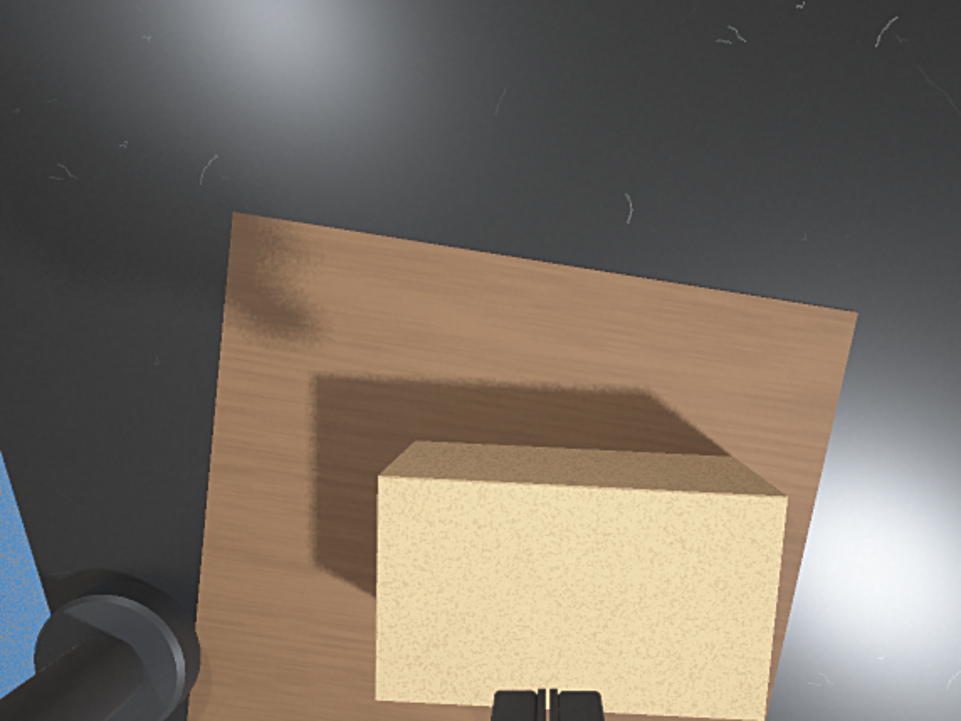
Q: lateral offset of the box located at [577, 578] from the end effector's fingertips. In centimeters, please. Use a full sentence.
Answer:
The horizontal offset in the image from the tool tip to the box located at [577, 578] is 1.3 centimetres to the right.
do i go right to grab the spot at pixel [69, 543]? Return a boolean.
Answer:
false
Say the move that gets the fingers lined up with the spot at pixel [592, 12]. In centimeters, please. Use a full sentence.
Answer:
To center the spot at pixel [592, 12] on the tool axis, the gripper moves 2.3 centimetres to the right and 27.3 centimetres up.
